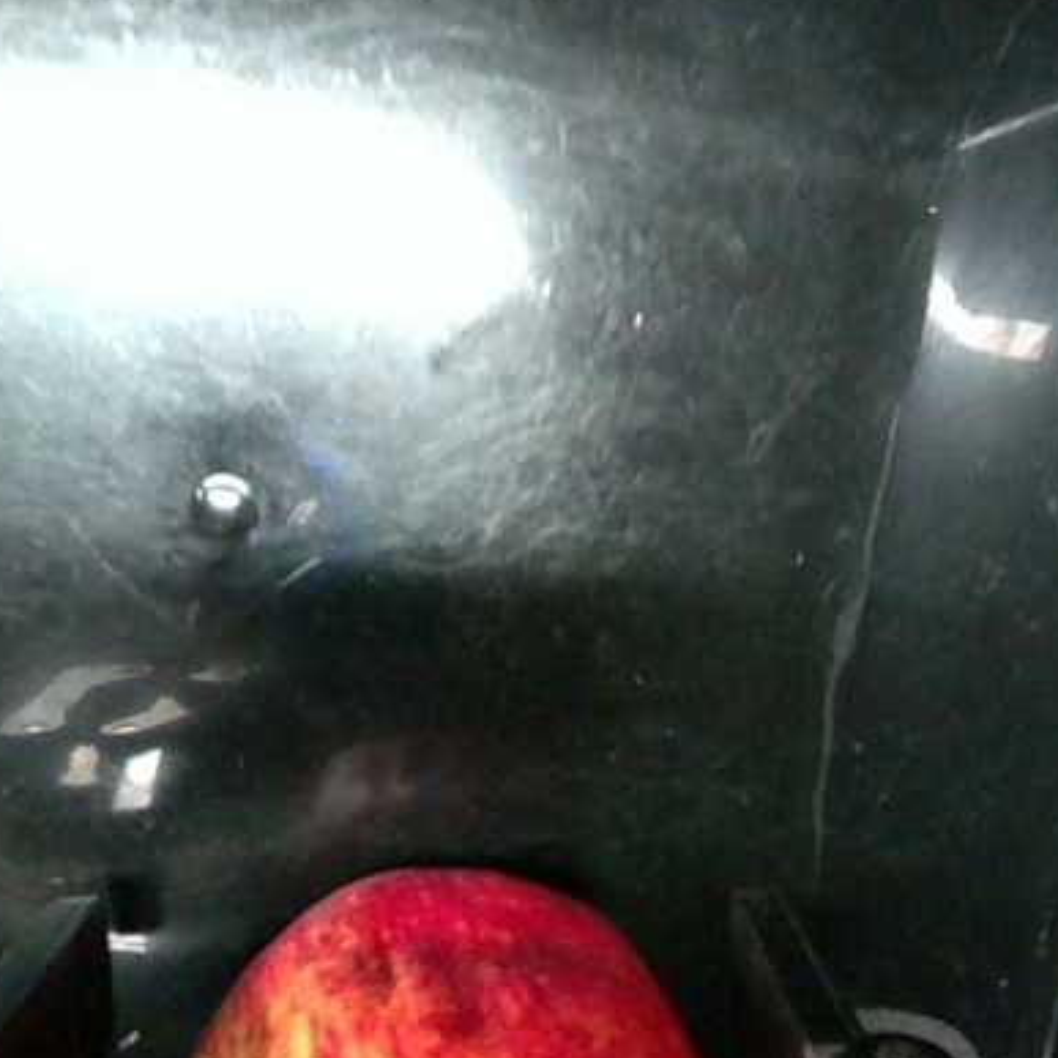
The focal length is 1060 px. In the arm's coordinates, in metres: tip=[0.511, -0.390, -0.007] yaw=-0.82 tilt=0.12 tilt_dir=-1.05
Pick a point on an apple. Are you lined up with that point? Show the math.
Apple: at (438, 1012)
Where the gripper would land: (425, 918)
Gap right in the image ≈ 0.000 m
Gap up in the image ≈ 0.010 m, ignoring height (the point only appears below the landing spot because of the viewpoint)
Image right, in the arm's axes = (cos(yaw), sin(yaw)) = (cos(-0.82), sin(-0.82)) = (0.682, -0.731)
Image up, in the arm's axes = (-sin(yaw), cos(yaw)) = (0.731, 0.682)
Move = gap right × image right + gap up × image up = 0.000 × (0.682, -0.731) + 0.010 × (0.731, 0.682) = (0.007, 0.007) m
Goal = tip + move = (0.511, -0.390) + (0.007, 0.007) = (0.518, -0.383) m
Length of the move = √(0.007² + 0.007²) = 0.010 m
Lined up (within 0.02 m)? 0.010 < 0.02, so yes
